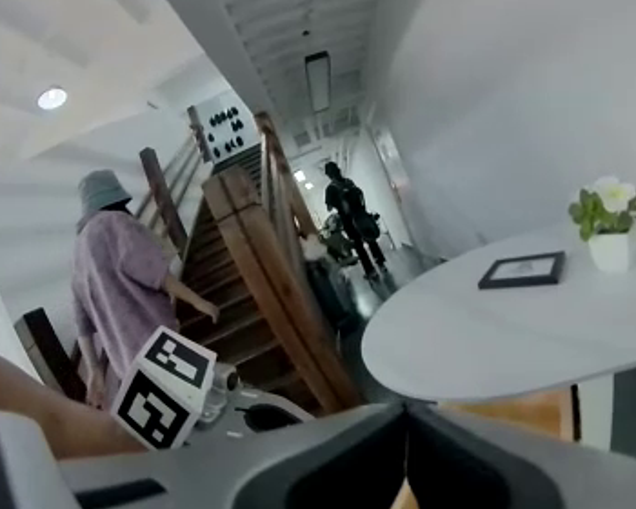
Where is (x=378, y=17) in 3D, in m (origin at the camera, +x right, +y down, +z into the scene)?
(0.361, -2.030, 1.921)

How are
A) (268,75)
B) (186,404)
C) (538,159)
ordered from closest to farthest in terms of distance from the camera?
(186,404), (538,159), (268,75)

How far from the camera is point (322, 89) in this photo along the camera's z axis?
2.69 meters

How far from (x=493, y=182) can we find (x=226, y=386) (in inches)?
67.10

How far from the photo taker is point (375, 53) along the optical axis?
2.35 m

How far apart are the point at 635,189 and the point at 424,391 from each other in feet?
1.34

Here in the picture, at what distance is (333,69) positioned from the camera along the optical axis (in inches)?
112.38

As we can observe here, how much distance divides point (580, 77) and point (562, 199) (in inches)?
21.32

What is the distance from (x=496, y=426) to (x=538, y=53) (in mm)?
1310

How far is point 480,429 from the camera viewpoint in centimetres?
6.7

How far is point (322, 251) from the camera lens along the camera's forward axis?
2684mm

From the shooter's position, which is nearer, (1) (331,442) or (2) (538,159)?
(1) (331,442)

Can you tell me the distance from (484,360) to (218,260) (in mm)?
2755

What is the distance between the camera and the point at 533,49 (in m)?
0.72

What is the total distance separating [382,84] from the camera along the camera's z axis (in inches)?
100.13

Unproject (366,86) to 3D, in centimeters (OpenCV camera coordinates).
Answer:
(47.7, -207.5, 309.2)

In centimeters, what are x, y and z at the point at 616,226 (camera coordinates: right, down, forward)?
(40.1, -4.8, 22.9)

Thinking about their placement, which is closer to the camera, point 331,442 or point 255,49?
point 331,442

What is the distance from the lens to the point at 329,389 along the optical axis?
1.10 metres

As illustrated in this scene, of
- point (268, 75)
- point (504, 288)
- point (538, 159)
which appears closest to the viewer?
point (504, 288)

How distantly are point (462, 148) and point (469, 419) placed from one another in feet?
6.31

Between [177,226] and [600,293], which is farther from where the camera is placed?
[177,226]

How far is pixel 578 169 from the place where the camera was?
0.73 meters
